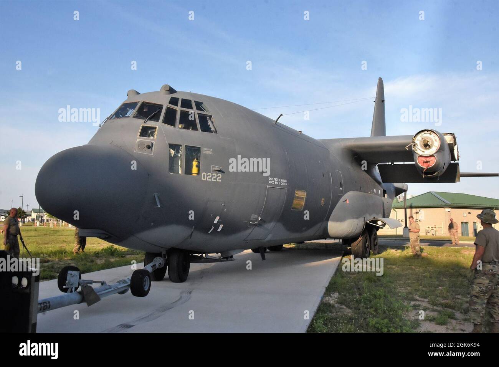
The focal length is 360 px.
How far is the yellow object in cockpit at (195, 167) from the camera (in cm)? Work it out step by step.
Opposite edges: (195, 158), (195, 175)
Actual size: about 30.7 cm
Apparent size = 175 - 158 = 17 px
Depth = focal length * actual size / apparent size = 360 * 30.7 / 17 = 650.1 cm
